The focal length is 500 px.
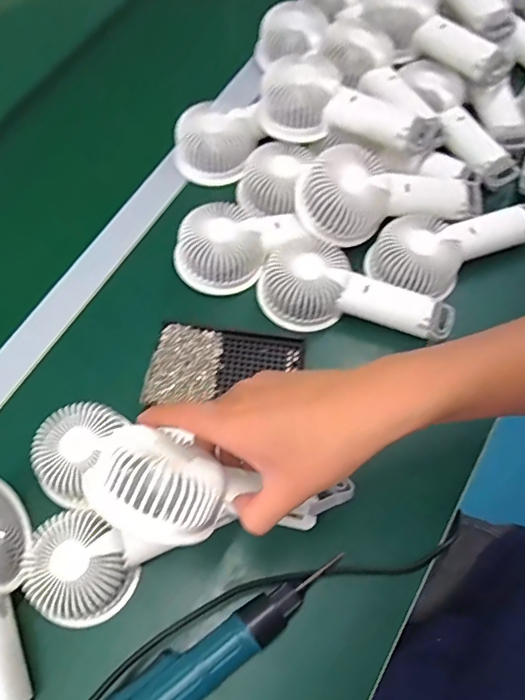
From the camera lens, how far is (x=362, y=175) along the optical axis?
50.6cm

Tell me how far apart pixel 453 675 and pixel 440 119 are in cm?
53.3

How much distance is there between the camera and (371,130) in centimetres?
54.9

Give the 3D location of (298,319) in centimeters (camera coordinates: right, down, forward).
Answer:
(3.3, -2.3, 49.7)

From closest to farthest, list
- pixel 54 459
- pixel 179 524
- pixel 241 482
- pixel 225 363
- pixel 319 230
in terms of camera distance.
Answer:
pixel 179 524
pixel 241 482
pixel 54 459
pixel 225 363
pixel 319 230

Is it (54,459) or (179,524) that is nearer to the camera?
(179,524)

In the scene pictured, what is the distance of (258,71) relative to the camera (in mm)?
677

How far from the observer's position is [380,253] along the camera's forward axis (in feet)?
1.692

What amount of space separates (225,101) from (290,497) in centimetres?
56.2

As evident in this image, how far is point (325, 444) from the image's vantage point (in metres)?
0.284

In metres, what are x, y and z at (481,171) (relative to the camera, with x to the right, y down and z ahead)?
(0.228, -0.178, 0.580)

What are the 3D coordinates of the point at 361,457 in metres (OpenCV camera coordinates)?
(0.056, 0.064, 0.283)

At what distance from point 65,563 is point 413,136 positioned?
1.660 ft

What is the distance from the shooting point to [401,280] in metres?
0.504

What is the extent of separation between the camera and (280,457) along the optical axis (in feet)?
0.945

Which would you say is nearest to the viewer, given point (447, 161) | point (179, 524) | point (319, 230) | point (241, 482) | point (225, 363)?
point (179, 524)

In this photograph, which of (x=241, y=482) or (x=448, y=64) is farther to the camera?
(x=448, y=64)

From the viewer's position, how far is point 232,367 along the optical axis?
467mm

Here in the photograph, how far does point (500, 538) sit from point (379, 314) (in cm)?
25.2

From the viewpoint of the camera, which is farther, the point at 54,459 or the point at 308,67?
the point at 308,67

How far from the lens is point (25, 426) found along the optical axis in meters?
0.507

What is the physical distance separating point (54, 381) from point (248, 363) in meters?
0.215

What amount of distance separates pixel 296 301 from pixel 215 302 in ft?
0.292
